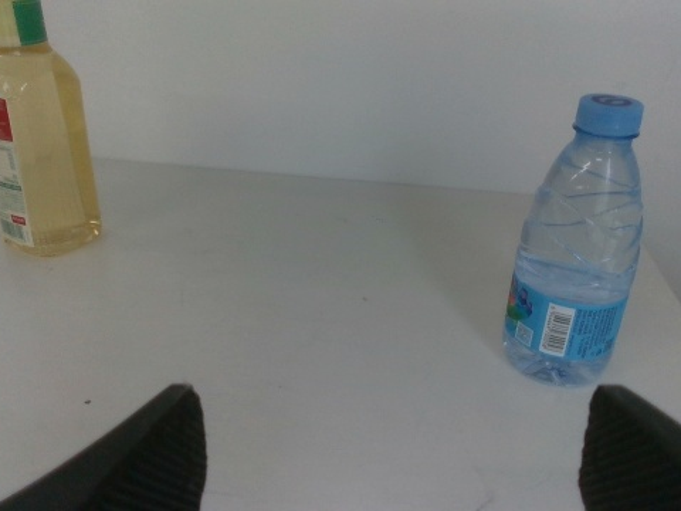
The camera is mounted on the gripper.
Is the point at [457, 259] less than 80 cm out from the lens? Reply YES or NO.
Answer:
YES
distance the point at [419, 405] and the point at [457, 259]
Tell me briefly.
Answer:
About 18 cm.
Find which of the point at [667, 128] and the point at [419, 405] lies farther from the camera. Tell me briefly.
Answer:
The point at [667, 128], I'd say.
